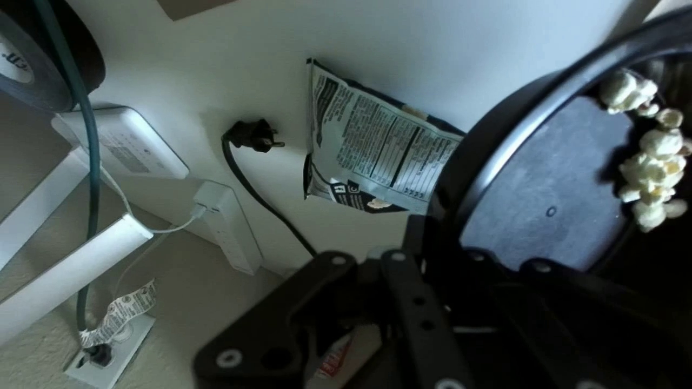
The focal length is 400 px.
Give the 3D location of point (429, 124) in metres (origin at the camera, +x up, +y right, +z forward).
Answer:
(0.050, 0.056, 0.276)

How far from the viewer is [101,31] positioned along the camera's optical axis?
1.217ft

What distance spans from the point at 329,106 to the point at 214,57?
0.388 ft

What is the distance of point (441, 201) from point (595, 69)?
60mm

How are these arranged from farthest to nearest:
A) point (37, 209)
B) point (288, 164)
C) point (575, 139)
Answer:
point (37, 209), point (288, 164), point (575, 139)

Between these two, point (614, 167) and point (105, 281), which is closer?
point (614, 167)

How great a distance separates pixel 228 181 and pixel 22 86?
229mm

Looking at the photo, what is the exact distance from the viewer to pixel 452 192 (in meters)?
0.133

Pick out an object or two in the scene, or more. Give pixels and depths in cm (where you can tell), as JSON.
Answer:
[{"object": "black plug", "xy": [251, 135], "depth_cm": 37.9}, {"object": "popcorn", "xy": [651, 167]}, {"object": "bag", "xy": [378, 141], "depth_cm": 29.1}]

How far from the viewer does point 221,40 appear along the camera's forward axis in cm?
31.8

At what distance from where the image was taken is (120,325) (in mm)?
564

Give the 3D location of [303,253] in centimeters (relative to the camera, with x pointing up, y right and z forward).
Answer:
(-8.5, -6.8, 58.2)

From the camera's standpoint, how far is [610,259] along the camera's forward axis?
0.202m

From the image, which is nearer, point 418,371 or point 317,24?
point 418,371

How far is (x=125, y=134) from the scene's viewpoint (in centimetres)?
49.4

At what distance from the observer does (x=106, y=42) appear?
382 mm

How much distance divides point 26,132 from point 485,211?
828mm

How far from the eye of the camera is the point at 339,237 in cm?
49.7
